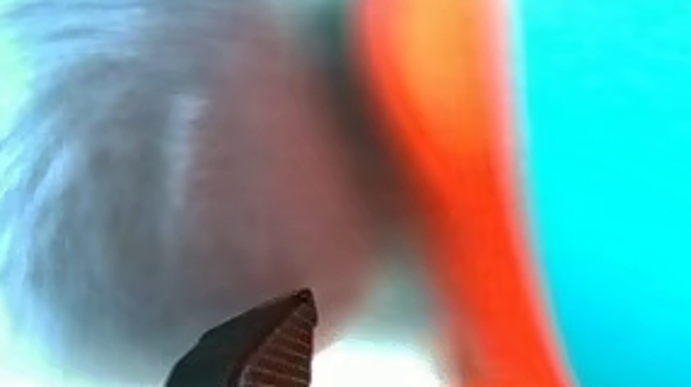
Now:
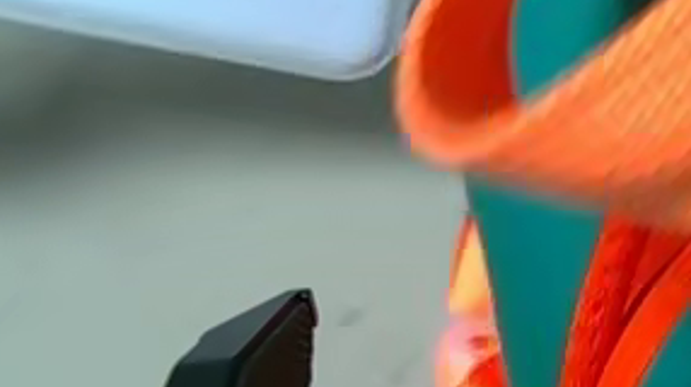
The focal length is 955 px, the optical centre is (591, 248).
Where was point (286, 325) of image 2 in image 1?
on the gripper
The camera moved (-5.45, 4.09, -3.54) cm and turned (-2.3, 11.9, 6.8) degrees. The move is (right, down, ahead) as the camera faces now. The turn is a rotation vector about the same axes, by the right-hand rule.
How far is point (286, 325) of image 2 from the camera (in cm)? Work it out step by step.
In image 1: it moves with the camera, so can't triangulate
Depth ≈ 11.6 cm
